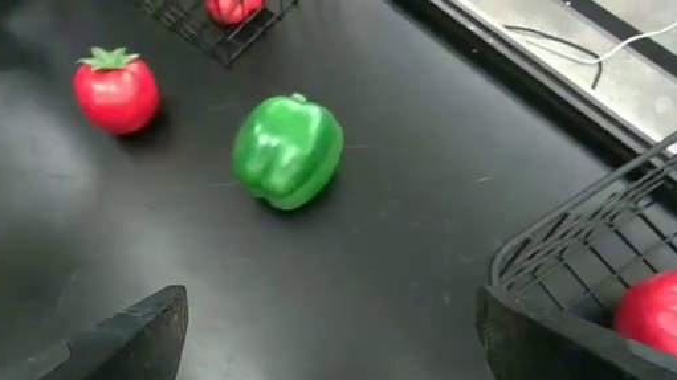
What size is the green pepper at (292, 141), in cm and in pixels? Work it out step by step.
Physical size: about 8.4 cm
Edge pixels: (261, 197), (314, 102)
Size in the image = sqrt((314 - 261)^2 + (197 - 102)^2) = 109 px
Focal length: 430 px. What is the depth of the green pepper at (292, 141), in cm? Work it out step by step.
Distance = focal length * physical size / size in the image = 430 * 8.4 / 109 = 33.1 cm
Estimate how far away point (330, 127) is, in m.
0.331
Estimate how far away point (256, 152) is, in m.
0.326
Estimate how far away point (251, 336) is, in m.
0.342
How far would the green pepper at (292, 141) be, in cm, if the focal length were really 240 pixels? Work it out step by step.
Distance = focal length * physical size / size in the image = 240 * 8.4 / 109 = 18.5 cm
